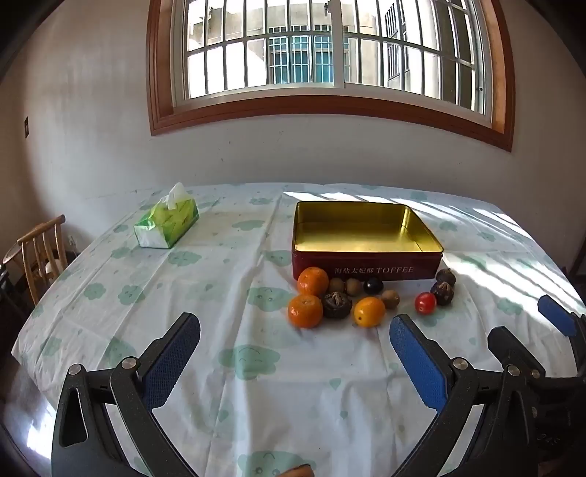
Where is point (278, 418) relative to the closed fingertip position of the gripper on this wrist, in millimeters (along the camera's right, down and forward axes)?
(-13, 119, 31)

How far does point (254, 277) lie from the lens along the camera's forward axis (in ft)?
1.068

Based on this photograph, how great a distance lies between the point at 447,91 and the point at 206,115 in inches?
41.99

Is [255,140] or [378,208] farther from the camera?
[255,140]

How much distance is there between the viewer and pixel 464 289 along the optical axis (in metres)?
0.278

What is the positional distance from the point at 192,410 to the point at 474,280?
1.449 ft

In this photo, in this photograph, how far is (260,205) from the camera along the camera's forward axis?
21.59 inches

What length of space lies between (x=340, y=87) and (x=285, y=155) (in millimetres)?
341

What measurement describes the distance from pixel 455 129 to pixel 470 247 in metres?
0.527

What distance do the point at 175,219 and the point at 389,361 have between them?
44.0cm

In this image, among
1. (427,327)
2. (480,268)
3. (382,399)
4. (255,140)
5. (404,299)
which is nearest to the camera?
(382,399)

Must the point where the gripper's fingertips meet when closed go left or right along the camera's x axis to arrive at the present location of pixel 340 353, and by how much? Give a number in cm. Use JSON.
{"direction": "right", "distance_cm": 5.0}

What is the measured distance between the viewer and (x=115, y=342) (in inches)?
8.34

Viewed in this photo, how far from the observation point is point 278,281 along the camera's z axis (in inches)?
12.61

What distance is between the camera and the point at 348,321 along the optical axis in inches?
10.03

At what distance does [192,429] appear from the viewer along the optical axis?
14.4cm

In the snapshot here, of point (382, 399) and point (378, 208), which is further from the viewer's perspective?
point (378, 208)

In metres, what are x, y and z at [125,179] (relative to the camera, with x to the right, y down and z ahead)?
(-0.846, -0.345, 0.863)

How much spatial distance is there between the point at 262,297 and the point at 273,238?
14.8 centimetres

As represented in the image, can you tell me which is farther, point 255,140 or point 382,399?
point 255,140

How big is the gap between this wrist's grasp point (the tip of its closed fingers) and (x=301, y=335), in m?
0.129

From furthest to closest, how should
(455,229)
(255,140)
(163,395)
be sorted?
1. (255,140)
2. (455,229)
3. (163,395)

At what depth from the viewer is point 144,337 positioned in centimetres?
22.6

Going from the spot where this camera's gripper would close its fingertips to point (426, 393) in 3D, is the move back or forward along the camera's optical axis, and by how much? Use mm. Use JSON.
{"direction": "back", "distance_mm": 70}

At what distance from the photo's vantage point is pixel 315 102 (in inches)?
24.76

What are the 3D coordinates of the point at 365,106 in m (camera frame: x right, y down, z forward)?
(0.237, -0.466, 0.612)

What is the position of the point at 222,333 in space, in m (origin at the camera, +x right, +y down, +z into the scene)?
(-0.084, 0.101, 0.243)
